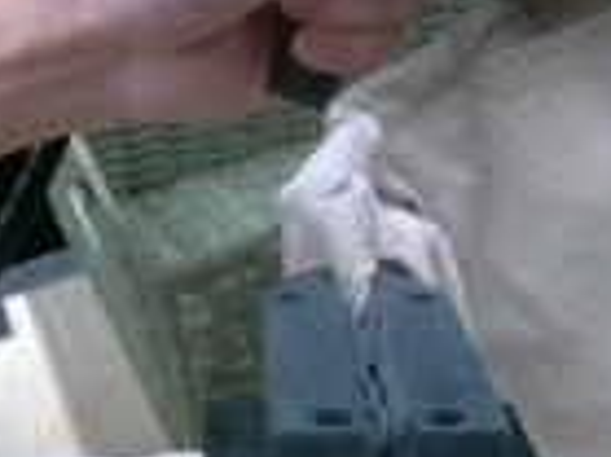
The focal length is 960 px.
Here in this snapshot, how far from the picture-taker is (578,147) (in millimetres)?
261

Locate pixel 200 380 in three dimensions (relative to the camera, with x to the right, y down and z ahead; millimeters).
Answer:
(-39, 56, 345)

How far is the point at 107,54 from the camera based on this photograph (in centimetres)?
25.5

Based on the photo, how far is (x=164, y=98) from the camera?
27.1 cm

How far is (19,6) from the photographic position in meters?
0.247

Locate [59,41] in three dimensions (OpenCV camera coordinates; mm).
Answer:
(-65, -48, 250)

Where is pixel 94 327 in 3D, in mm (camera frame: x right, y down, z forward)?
(-110, 52, 490)

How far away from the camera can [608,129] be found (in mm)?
259

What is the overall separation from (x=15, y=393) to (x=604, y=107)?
12.31 inches

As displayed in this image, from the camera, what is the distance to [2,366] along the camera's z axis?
1.540 ft

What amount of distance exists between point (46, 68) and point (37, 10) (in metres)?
0.015

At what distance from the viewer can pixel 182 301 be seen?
32.6cm

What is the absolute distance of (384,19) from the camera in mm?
267

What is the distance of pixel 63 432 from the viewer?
426mm
